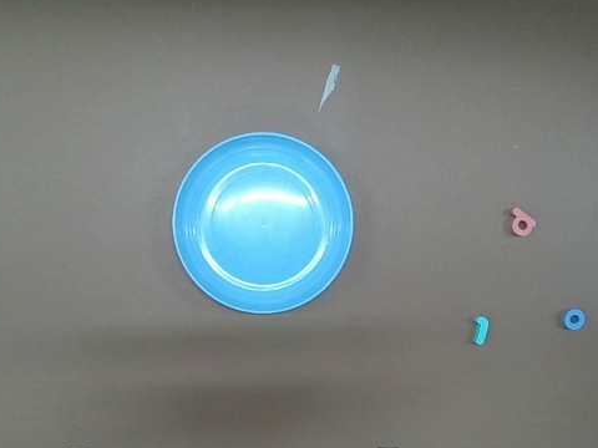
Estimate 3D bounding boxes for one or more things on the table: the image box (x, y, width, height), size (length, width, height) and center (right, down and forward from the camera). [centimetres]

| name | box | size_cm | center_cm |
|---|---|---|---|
| blue plate | [172, 132, 182, 182] | [19.3, 19.3, 1.8] | [-4.0, 0.0, 54.5] |

